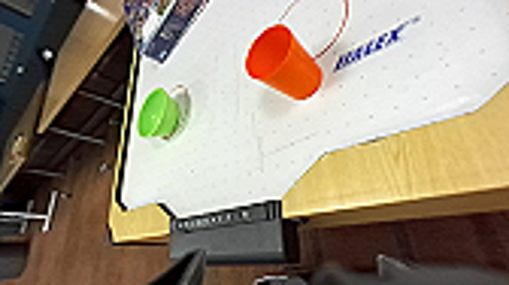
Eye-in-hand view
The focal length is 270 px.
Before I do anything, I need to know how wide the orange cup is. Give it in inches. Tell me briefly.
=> The estimated width of the orange cup is 2.1 inches.
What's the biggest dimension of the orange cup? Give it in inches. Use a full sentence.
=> Measured end to end, the orange cup is approximately 3.8 inches.
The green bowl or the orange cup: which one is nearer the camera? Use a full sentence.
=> Between the green bowl and the orange cup, the one that comes first in depth is the orange cup.
